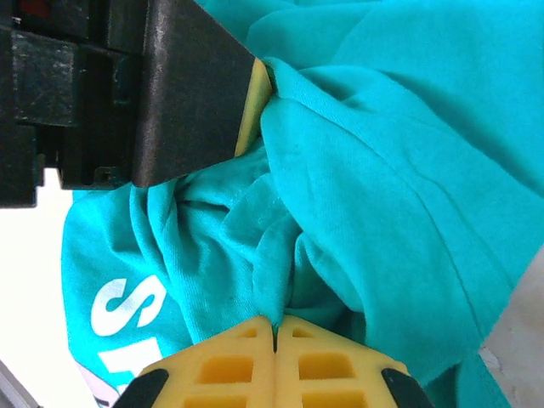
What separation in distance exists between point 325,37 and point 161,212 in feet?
0.332

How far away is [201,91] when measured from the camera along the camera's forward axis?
0.100m

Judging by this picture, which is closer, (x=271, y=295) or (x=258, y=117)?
(x=271, y=295)

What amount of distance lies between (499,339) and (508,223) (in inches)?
2.29

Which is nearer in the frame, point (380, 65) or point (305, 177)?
point (305, 177)

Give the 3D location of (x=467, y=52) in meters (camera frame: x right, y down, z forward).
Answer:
(0.068, -0.054, 0.115)

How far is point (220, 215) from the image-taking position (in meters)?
0.120

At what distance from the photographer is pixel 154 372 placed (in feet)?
0.206

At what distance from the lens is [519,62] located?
0.109 m

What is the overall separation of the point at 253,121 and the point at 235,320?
68mm

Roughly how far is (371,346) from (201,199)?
0.249 feet

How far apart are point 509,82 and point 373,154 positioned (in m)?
0.057

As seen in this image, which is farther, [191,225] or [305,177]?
[191,225]

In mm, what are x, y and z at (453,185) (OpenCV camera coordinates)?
(54, -7, 100)

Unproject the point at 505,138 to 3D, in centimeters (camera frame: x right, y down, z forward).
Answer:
(7.8, -2.3, 11.1)

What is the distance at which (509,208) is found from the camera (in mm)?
100

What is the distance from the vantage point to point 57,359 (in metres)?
0.218

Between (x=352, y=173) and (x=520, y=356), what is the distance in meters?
0.101

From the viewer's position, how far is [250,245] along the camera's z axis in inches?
4.17

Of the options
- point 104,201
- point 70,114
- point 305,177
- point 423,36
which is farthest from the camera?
point 104,201

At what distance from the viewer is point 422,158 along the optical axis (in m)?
0.101

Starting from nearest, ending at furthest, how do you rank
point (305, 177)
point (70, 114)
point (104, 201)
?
point (70, 114)
point (305, 177)
point (104, 201)

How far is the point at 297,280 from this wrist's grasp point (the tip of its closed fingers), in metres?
0.016

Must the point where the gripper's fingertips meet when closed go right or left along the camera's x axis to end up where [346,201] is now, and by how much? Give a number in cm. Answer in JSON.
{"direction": "right", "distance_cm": 2.0}

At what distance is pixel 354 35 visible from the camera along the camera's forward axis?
5.26 inches

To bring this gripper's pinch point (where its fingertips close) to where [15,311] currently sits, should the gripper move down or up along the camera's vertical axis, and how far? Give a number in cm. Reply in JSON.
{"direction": "down", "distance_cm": 4.3}

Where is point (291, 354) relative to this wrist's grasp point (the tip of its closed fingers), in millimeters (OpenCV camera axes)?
(3, -5, -24)
